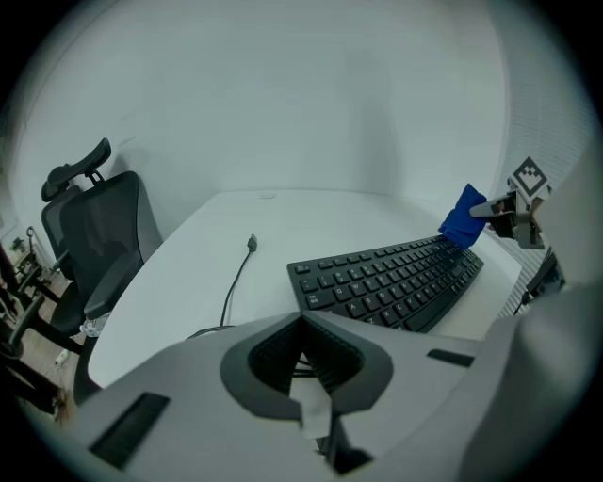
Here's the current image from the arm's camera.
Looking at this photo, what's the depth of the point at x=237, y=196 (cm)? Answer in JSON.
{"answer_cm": 45.2}
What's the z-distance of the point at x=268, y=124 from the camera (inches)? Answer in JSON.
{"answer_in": 15.3}
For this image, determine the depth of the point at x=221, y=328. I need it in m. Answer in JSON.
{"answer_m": 0.121}
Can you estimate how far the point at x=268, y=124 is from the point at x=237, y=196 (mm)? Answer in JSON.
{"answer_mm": 264}
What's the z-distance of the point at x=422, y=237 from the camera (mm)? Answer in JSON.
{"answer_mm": 281}
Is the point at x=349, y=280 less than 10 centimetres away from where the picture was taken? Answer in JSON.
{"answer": false}
